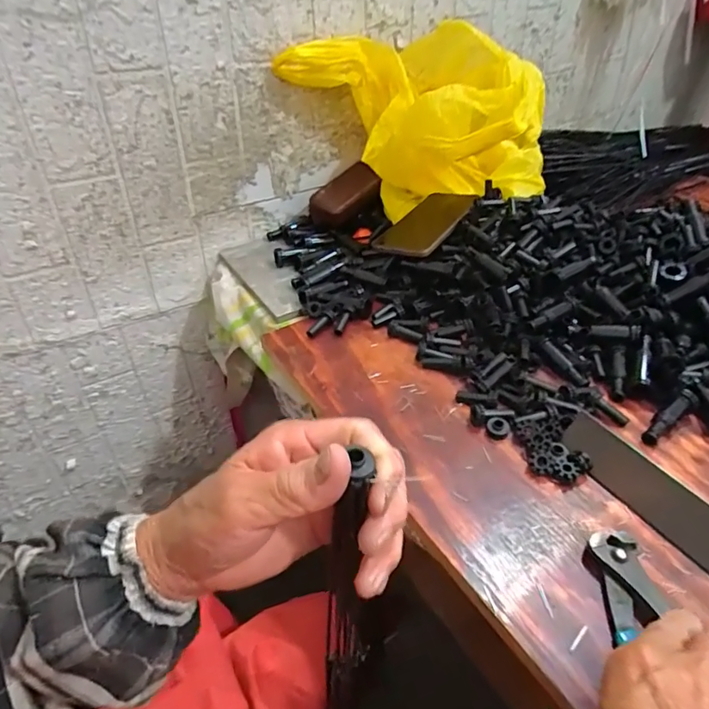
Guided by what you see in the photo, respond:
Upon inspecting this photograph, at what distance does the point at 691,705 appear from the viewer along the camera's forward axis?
0.718 ft

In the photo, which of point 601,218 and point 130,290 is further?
point 130,290

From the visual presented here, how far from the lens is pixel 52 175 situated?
0.56m

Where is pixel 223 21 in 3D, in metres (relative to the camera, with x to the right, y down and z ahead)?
(-0.149, -0.377, 0.555)

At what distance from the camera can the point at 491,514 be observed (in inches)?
14.77

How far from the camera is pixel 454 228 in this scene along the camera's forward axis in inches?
23.68

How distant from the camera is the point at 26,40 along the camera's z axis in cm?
49.2

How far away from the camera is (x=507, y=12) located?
0.76 metres

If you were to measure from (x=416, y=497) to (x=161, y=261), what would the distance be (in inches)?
19.55

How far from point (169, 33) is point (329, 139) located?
0.25 meters

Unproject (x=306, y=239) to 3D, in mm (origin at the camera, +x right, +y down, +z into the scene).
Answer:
(-68, -165, 704)

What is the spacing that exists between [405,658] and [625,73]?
1.24 metres

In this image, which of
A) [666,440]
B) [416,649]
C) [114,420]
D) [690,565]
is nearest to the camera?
[690,565]

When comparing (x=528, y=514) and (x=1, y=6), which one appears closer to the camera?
(x=528, y=514)

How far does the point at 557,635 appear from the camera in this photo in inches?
12.27

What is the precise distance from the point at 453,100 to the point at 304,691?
2.026ft

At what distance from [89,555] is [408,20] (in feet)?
2.39

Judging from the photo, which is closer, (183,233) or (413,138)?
(413,138)

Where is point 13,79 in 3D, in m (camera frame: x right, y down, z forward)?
(-0.347, -0.280, 0.499)

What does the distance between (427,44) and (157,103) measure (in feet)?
1.13

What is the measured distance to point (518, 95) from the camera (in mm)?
501

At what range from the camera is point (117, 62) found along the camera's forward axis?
541mm

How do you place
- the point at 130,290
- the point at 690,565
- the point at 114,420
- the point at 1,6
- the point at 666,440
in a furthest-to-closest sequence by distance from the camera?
1. the point at 114,420
2. the point at 130,290
3. the point at 1,6
4. the point at 666,440
5. the point at 690,565
